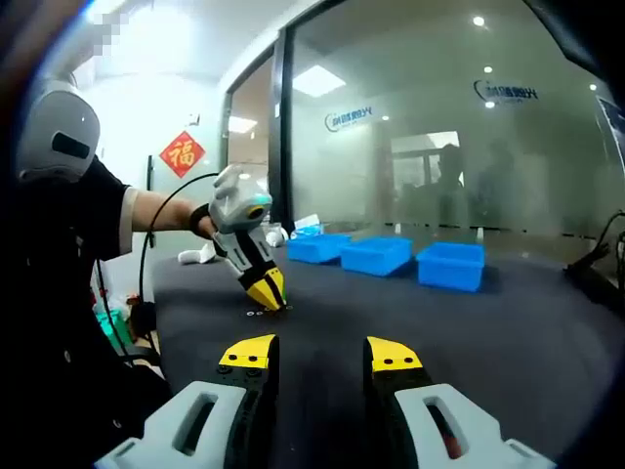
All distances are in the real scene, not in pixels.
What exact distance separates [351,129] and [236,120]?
139.8 cm

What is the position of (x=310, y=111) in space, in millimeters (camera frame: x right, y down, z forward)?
(-61, -646, 891)

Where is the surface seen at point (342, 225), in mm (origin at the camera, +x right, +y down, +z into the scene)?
(85, -65, 866)

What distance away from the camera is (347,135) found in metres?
0.771

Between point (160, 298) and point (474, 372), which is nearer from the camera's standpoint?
point (474, 372)

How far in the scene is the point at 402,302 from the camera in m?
0.269

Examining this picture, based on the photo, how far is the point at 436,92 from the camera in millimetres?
487

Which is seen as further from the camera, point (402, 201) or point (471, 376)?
point (402, 201)

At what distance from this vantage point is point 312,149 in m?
0.920

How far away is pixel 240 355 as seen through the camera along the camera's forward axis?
7.6 cm

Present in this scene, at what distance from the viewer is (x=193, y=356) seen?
0.501 ft

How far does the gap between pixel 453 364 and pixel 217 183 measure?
320 millimetres

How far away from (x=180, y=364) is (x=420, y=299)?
312 millimetres

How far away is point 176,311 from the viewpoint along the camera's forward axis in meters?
0.241

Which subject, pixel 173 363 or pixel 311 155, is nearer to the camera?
pixel 173 363

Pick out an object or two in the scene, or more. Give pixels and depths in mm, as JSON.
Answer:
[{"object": "table", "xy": [438, 333], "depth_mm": 179}, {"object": "blue bins", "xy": [316, 246], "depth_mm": 500}]

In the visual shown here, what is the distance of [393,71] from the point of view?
56.3 centimetres

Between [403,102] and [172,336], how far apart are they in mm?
868
